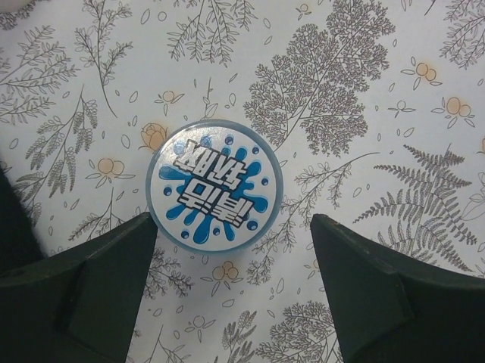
Depth-wise, along the approach, the small blue round plastic tub @ (215, 186) lies in front of the fingers by 0.2 in.
To line the gripper up with the small blue round plastic tub @ (215, 186), it needs to move 0.3 in to the left.
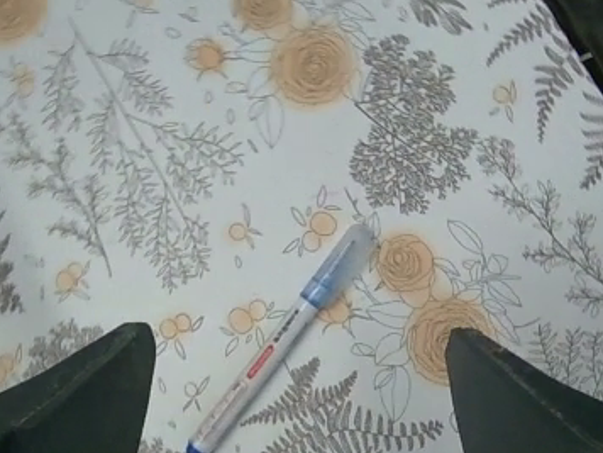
Depth-wise, along the approach, the pen lies in front of the fingers by 3.3 in.
To line the gripper up with the pen, it needs to move 0.4 in to the left.
